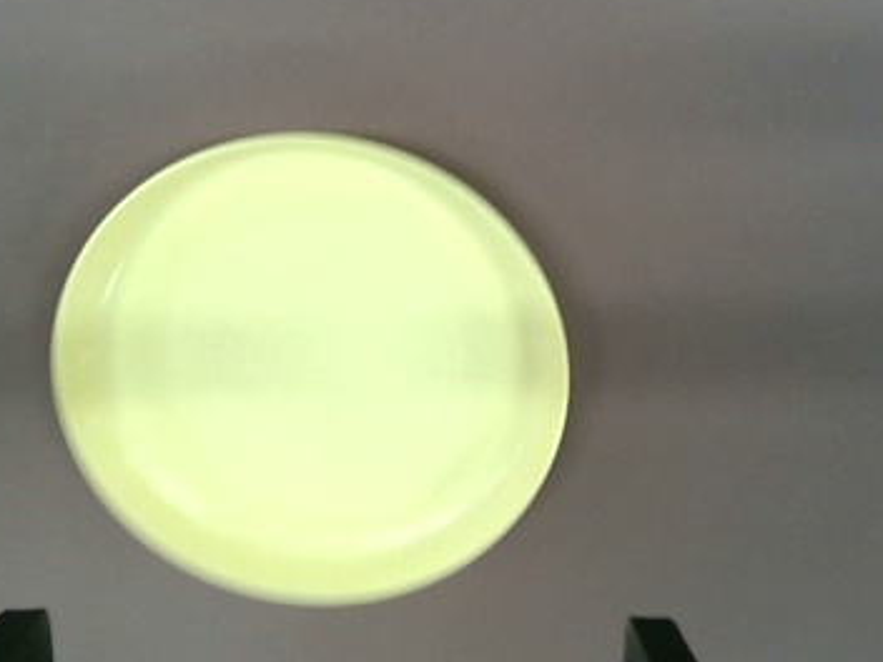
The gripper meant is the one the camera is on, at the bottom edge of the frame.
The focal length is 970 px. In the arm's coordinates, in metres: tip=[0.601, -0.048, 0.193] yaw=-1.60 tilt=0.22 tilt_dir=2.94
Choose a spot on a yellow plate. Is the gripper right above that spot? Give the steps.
Yellow plate: at (309, 359)
Spot straight below the gripper: (397, 276)
Gap right in the picture ≈ -0.033 m
Gap up in the picture ≈ -0.033 m
Picture right, in the arm's axes = (cos(yaw), sin(yaw)) = (cos(-1.60), sin(-1.60)) = (-0.029, -1.000)
Picture up, in the arm's axes = (-sin(yaw), cos(yaw)) = (1.000, -0.029)
Move = gap right × picture right + gap up × picture up = -0.033 × (-0.029, -1.000) + (-0.033) × (1.000, -0.029) = (-0.032, 0.034) m
New position = tip + move = (0.601, -0.048) + (-0.032, 0.034) = (0.569, -0.014) m
Length of the move = √((-0.032)² + 0.034²) = 0.047 m
Lined up (within 0.02 m)? 0.047 ≥ 0.02, so no
